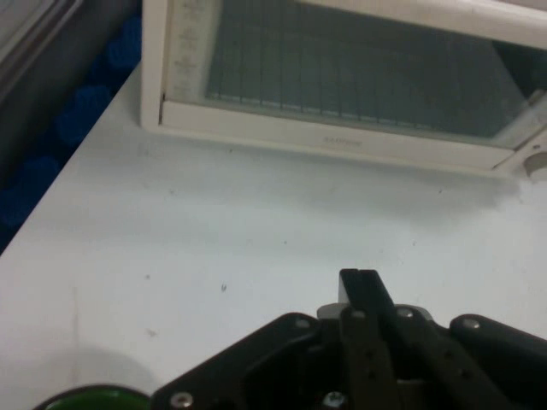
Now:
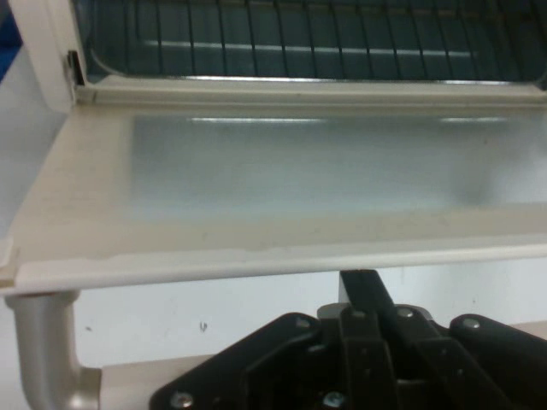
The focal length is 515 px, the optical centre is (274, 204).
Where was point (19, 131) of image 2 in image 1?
[115, 141]
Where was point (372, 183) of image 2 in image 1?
[354, 207]
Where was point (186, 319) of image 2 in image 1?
[213, 279]
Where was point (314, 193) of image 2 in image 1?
[311, 208]
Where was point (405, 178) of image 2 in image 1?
[379, 207]
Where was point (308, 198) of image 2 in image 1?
[307, 211]
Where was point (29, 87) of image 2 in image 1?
[125, 113]
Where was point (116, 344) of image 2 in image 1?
[165, 288]
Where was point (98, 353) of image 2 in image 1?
[153, 292]
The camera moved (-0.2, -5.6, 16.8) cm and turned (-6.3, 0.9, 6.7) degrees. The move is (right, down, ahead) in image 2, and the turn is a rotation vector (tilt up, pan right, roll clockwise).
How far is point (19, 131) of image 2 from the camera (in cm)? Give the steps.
In image 1: (115, 141)
Lens distortion: small
With the camera's turn undone = (115, 141) rotated by (6.3, -0.9, -6.7) degrees = (93, 102)
Shift in x = 93 - 19 = 74 px
Pixels from centre = 93 - 274 = -181 px
Depth = (focal length * move right - pixels from centre * move ahead) / shift = (515 * (-0.2) - (-181) * 16.8) / 74 = (-103 - (-3040.8)) / 74 = 2937.8 / 74 = 39.7 cm
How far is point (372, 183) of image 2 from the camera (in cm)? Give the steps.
In image 1: (354, 207)
Lens distortion: small
With the camera's turn undone = (354, 207) rotated by (6.3, -0.9, -6.7) degrees = (343, 141)
Shift in y = 141 - 183 = -42 px
Pixels from centre = 141 - 204 = -63 px
Depth = (focal length * move down - pixels from centre * move ahead) / shift = (515 * (-5.6) - (-63) * 16.8) / (-42) = (-2884 - (-1058.4)) / (-42) = -1825.6 / (-42) = 43.5 cm
